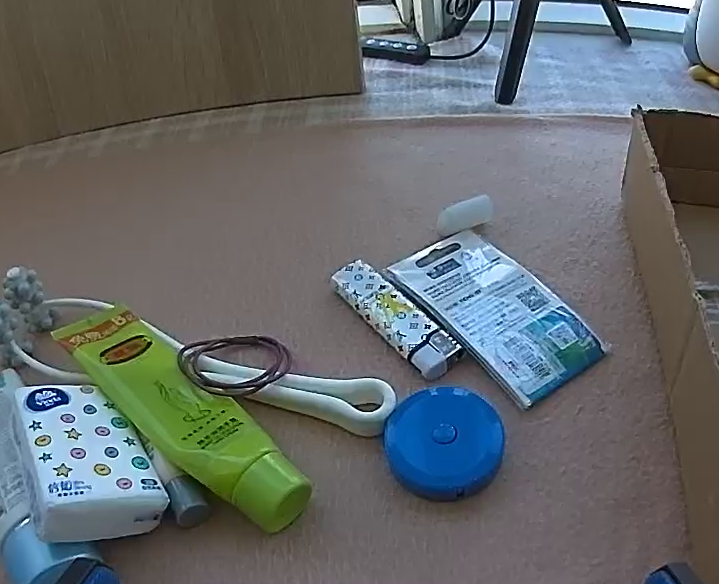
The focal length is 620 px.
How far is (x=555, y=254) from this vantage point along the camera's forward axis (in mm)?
325

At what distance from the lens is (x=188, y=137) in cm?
47.6

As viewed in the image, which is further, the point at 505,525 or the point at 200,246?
the point at 200,246

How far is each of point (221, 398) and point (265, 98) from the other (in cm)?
30.9

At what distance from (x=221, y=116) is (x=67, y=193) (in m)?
0.140

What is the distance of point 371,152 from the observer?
416mm

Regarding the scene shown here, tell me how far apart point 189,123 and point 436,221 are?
25.5 centimetres

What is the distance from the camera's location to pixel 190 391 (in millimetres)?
267

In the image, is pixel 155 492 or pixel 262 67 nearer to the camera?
pixel 155 492

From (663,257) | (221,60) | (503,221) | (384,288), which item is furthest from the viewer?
(221,60)

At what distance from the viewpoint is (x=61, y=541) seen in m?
0.207

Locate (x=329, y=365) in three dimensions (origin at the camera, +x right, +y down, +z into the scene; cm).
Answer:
(-1.4, 3.5, 29.1)

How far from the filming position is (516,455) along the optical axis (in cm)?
24.5

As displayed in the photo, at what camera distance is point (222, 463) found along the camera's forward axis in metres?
0.231

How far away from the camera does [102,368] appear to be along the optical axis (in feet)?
0.881

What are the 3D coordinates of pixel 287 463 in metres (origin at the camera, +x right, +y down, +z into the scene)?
(-0.028, 0.067, 0.234)

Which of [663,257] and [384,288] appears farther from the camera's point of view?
[384,288]

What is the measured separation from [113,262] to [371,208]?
0.546 ft

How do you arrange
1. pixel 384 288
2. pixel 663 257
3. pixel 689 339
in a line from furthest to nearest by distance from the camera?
pixel 384 288
pixel 663 257
pixel 689 339

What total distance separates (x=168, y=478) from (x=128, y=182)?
0.907ft

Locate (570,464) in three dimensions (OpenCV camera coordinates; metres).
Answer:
(0.088, 0.070, 0.238)

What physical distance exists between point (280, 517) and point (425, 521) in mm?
57

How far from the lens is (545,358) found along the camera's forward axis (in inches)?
10.67
